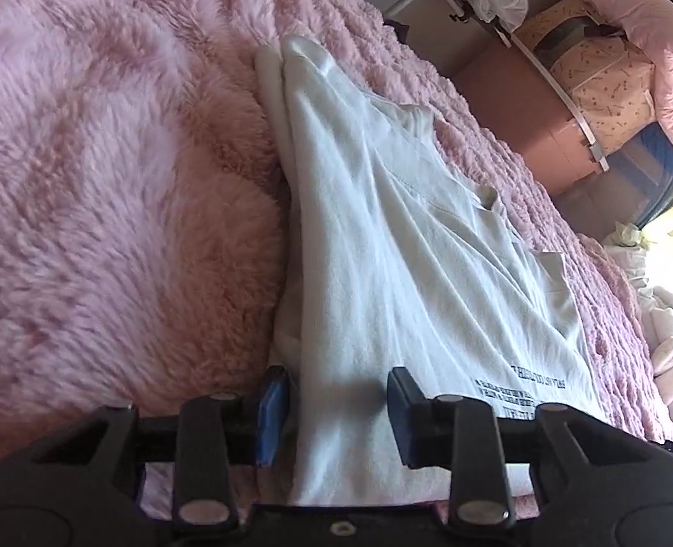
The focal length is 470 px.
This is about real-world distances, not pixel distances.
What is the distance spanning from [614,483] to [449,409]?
0.045 m

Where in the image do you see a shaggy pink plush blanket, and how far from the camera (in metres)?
(13,166), 0.112 metres

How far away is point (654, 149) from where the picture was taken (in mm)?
1501

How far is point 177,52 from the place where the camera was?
0.209 metres

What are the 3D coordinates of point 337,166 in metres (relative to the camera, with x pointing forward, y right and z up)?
(0.234, 0.000, 0.053)

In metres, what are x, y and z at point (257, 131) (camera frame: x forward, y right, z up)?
(0.230, -0.040, 0.071)

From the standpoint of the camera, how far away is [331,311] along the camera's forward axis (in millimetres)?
168

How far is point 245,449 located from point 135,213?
89 mm

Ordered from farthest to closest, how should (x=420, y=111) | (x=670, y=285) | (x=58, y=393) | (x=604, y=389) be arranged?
(x=670, y=285) → (x=604, y=389) → (x=420, y=111) → (x=58, y=393)

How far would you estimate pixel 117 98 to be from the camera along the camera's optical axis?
0.161m

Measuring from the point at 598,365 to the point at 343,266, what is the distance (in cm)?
63.2

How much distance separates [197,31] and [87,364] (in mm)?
207

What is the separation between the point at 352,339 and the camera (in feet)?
0.550

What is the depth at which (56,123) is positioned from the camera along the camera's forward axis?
130 mm

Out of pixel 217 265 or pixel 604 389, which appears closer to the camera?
pixel 217 265

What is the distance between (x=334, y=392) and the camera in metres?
0.150

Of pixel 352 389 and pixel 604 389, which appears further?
pixel 604 389

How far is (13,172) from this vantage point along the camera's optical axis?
0.111 m
